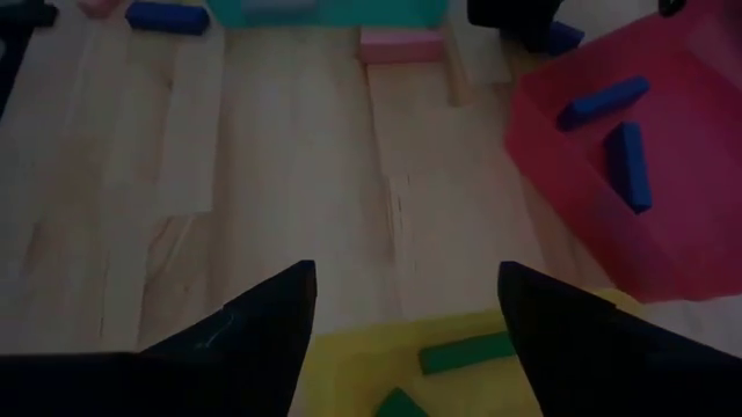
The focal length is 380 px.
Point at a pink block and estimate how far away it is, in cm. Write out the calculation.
Pixel: (390, 46)
Opposite edges: (361, 46), (443, 46)
Size in the image = 443 - 361 = 82 px
True size ≈ 7.8 cm
Distance = focal length * true size / size in the image = 380 * 7.8 / 82 = 36.1 cm
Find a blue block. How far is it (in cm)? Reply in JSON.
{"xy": [179, 19], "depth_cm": 37.2}
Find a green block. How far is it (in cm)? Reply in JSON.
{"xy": [455, 355], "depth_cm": 23.3}
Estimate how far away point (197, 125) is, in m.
0.334
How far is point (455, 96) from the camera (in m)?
0.349
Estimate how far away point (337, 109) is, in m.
0.342
